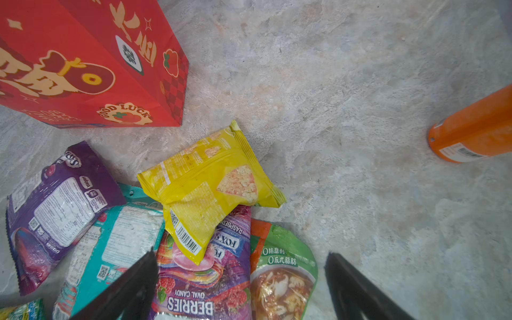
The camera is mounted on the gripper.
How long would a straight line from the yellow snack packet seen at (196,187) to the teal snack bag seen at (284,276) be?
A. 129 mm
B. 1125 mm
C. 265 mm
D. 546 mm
A

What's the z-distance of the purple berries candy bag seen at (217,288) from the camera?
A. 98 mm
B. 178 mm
B

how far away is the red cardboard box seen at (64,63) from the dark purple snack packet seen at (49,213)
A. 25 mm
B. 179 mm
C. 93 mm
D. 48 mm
B

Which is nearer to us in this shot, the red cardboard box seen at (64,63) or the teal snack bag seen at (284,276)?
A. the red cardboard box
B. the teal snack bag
A

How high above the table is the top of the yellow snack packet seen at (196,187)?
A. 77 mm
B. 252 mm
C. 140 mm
A

